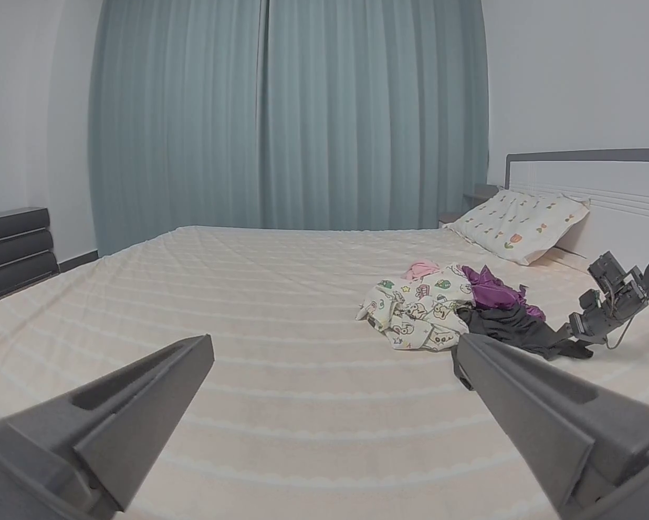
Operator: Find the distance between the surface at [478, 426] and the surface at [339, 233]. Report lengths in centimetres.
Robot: 122.9 cm.
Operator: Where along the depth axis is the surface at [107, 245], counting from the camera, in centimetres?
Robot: 216.3 cm.
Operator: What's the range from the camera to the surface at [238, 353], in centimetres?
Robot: 54.4 cm.
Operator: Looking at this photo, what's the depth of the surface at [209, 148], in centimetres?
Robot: 179.1 cm.
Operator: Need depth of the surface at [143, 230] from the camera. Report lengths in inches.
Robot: 81.3 in.
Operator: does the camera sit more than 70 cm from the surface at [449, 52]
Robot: Yes.
